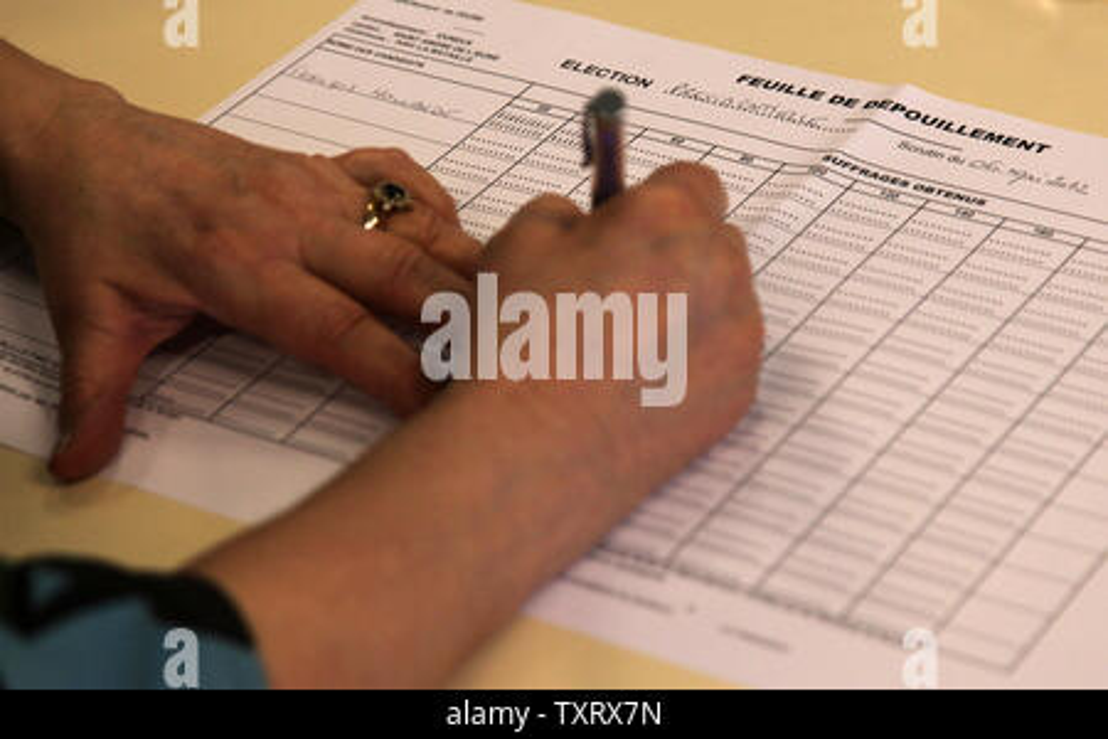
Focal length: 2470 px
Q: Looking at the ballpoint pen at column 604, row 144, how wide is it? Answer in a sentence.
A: The breadth of the ballpoint pen at column 604, row 144 is about 1.2 cm.
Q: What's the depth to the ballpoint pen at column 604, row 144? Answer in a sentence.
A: From where the picture was taken, the ballpoint pen at column 604, row 144 is about 78.6 cm away.
